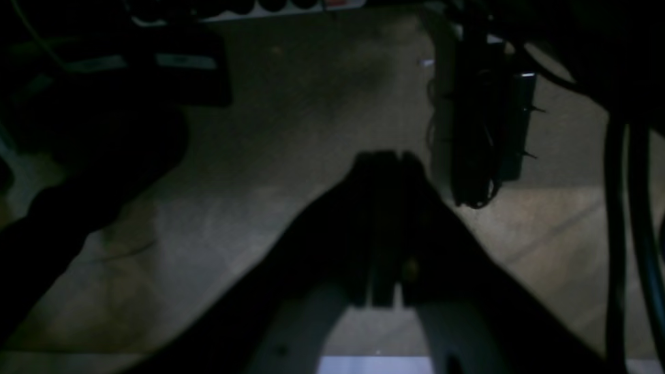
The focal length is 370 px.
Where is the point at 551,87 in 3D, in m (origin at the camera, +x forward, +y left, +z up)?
(0.590, -0.371, 0.169)

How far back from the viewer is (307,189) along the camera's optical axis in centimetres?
75.4

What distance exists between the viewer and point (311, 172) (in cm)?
73.0

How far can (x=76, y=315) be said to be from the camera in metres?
1.091

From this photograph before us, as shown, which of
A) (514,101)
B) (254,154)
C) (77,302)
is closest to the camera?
(514,101)

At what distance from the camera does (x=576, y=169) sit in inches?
25.95

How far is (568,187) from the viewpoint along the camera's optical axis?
2.232 ft

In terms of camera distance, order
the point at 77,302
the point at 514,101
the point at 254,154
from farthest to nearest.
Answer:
the point at 77,302
the point at 254,154
the point at 514,101

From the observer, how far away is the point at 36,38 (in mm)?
583

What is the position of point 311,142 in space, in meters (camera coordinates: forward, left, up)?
(0.696, 0.037, 0.082)

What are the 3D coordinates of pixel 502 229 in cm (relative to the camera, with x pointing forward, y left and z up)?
(75.7, -36.6, -9.1)

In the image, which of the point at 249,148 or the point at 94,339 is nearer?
the point at 249,148

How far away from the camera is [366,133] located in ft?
2.195

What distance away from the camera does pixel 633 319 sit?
0.799 metres

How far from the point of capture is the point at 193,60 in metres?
0.604

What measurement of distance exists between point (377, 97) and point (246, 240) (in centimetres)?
44.2

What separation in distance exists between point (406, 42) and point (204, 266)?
0.683 m

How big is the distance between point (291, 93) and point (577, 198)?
0.590 meters

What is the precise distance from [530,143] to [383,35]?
332 mm

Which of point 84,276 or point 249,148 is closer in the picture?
point 249,148

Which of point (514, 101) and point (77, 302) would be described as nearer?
point (514, 101)

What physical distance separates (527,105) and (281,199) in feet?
1.613

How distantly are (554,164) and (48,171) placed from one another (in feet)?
3.295
